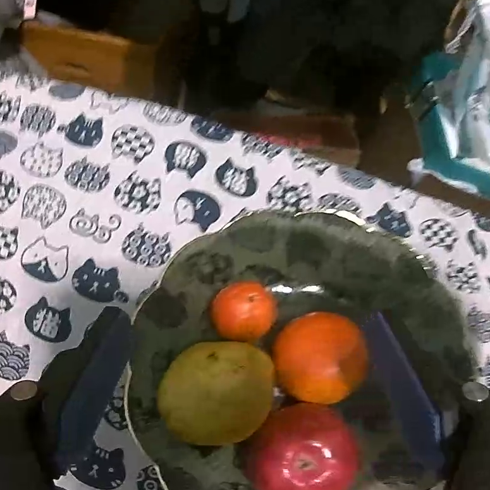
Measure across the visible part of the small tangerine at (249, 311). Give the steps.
Real span ~ 4.7 cm
Opposite edges: (209, 311), (277, 311)
Apparent span = 277 - 209 = 68 px
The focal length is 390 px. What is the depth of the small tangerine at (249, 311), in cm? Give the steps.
Distance from the camera = focal length * real span / apparent span = 390 * 4.7 / 68 = 27.0 cm
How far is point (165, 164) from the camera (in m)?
0.342
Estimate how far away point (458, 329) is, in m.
0.252
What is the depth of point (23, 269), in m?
0.275
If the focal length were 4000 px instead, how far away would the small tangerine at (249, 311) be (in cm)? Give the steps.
Distance from the camera = focal length * real span / apparent span = 4000 * 4.7 / 68 = 276.5 cm
